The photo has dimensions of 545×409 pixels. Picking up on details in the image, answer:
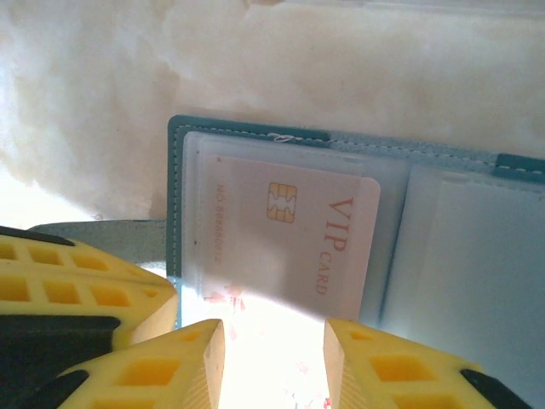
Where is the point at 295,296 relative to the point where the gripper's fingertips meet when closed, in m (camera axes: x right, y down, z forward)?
(0.007, -0.008, 0.012)

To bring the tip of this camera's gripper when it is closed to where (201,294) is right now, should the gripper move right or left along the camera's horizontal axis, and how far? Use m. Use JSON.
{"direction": "left", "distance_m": 0.027}

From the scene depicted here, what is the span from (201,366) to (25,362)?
0.033 metres

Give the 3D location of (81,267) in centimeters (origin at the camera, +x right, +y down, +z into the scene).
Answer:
(-5.4, 1.7, 9.4)

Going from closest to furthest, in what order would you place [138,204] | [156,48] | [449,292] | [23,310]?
[23,310] < [449,292] < [156,48] < [138,204]

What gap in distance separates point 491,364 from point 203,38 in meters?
0.128

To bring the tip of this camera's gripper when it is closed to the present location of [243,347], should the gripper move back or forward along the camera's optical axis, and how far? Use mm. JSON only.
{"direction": "forward", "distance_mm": 26}

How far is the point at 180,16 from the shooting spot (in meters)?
0.110

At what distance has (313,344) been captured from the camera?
106 millimetres

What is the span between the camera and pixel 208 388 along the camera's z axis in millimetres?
74

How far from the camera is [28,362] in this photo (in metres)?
0.063

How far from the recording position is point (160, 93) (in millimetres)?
121

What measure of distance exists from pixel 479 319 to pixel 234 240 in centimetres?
7.3

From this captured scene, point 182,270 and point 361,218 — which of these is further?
point 182,270

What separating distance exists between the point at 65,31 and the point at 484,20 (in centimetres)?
14.6

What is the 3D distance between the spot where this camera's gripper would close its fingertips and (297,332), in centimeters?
1.7

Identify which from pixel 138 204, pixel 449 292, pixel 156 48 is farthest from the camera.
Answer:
pixel 138 204

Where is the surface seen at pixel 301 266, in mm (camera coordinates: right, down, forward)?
(9, 18, 102)

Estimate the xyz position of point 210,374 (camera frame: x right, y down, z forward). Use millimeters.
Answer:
(-14, 38, 77)

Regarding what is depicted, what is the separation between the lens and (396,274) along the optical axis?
0.093 meters

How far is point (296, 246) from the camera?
0.333 ft

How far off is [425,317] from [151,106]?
0.116m

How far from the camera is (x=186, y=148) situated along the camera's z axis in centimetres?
11.2

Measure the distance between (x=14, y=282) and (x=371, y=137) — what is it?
0.314 ft

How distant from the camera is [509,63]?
3.05 inches

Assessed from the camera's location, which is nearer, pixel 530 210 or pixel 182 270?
pixel 530 210

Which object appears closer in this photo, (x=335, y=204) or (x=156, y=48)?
(x=335, y=204)
